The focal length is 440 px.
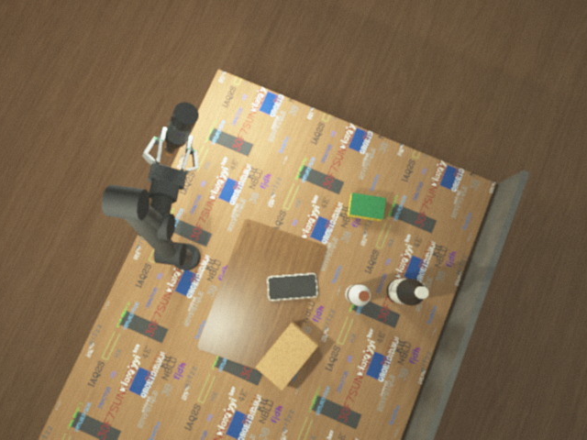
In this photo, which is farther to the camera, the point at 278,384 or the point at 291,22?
the point at 291,22

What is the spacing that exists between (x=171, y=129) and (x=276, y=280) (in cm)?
57.3

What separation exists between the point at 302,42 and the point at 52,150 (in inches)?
54.69

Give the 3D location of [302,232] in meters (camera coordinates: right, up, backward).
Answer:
(0.029, -0.041, -1.457)

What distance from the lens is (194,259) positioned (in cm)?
141.8

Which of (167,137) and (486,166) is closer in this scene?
(167,137)

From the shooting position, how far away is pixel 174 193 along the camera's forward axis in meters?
1.114

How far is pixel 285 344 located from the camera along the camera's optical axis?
52.17 inches

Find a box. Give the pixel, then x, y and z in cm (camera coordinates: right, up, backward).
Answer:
(287,356), at (-1.7, -40.5, -132.0)

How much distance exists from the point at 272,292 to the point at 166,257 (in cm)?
36.9

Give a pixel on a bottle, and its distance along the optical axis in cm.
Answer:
[406,291], 120.3 cm

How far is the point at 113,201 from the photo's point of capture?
900 millimetres

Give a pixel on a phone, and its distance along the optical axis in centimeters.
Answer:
[292, 287], 142.1 centimeters

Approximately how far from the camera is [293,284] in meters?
1.423

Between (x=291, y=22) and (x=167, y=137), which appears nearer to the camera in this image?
(x=167, y=137)

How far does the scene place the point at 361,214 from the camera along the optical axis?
55.96 inches

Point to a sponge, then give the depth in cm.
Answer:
[367, 206], 142.5 cm

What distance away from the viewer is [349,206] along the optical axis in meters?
1.427

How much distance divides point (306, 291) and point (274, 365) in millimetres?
247

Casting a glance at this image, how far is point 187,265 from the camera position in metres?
1.416

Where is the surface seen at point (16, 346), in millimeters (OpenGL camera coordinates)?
(-1308, -596, -2145)
